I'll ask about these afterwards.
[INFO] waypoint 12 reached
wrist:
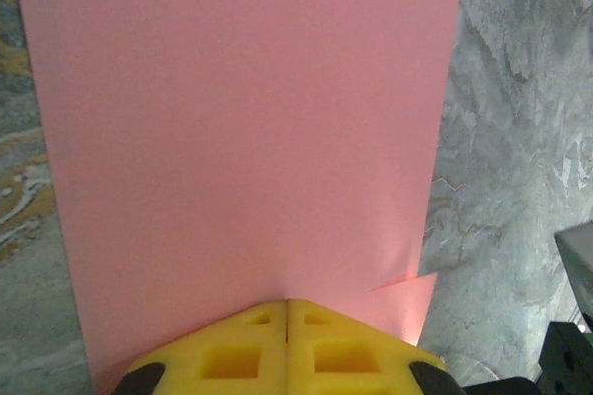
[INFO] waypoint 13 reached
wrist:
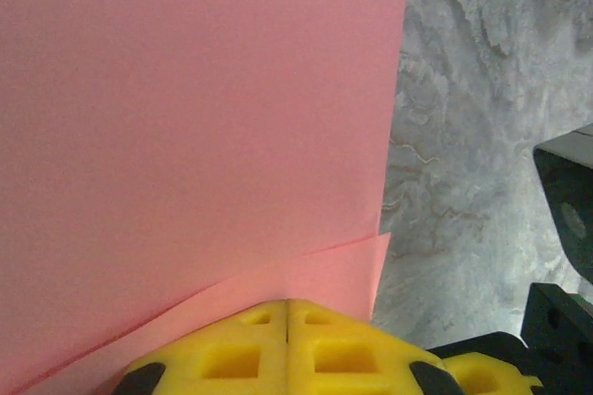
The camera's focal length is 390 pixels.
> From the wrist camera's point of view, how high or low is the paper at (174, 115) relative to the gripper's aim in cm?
Up: 5.2 centimeters.
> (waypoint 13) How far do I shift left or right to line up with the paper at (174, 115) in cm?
Left: 1.9 centimeters.
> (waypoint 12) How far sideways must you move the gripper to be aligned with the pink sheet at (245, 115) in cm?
Left: 0.8 centimeters.
